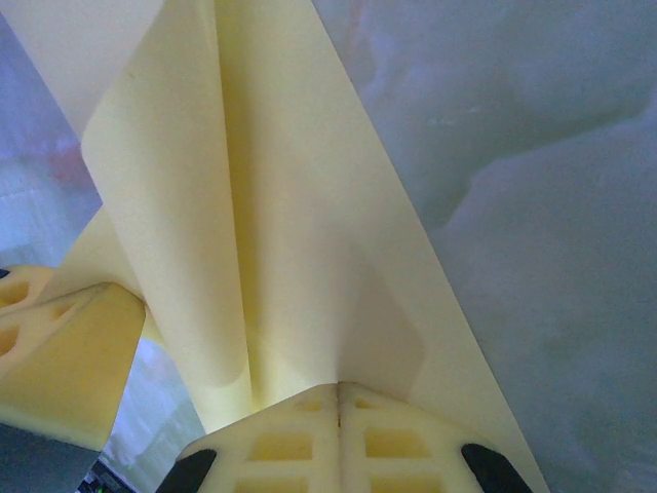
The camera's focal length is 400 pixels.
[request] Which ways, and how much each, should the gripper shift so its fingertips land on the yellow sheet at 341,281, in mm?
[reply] right 0, up 33 and back 1
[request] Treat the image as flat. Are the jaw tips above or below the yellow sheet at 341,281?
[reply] below
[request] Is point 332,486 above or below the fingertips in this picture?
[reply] below
